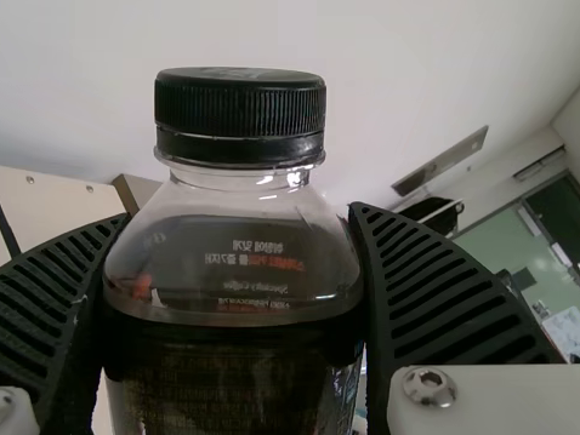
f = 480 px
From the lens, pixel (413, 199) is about 245 cm away.
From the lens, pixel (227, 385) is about 9 cm away.
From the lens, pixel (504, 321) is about 8 cm away.
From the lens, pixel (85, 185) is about 89 cm away.
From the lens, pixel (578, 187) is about 311 cm away.
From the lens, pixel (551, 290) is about 325 cm away.
